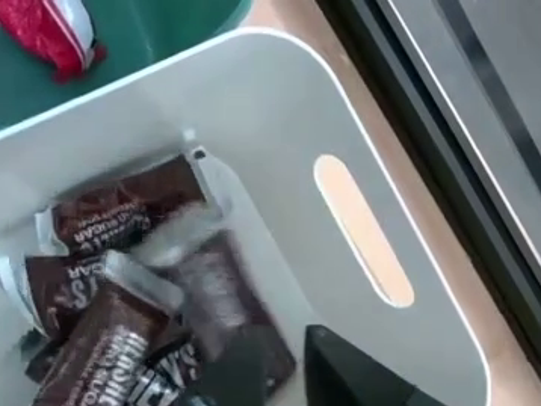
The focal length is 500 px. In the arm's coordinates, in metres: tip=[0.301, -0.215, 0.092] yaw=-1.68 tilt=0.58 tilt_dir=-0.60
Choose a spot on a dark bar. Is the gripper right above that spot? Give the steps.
Dark bar: at (219, 287)
Going straight down, the gripper lands at: (205, 348)
Gap right in the picture ≈ 0.003 m
Gap up in the picture ≈ 0.024 m
Picture right, in the arm's axes = (cos(yaw), sin(yaw)) = (cos(-1.68), sin(-1.68)) = (-0.109, -0.994)
Picture up, in the arm's axes = (-sin(yaw), cos(yaw)) = (0.994, -0.109)
Move = gap right * picture right + gap up * picture up = 0.003 * (-0.109, -0.994) + 0.024 * (0.994, -0.109) = (0.024, -0.006) m
Goal = tip + move = (0.301, -0.215) + (0.024, -0.006) = (0.325, -0.221) m
Distance to move = sqrt(0.024^2 + (-0.006)^2) = 0.025 m
Lined up (within 0.02 m)? 0.025 >= 0.02, so no
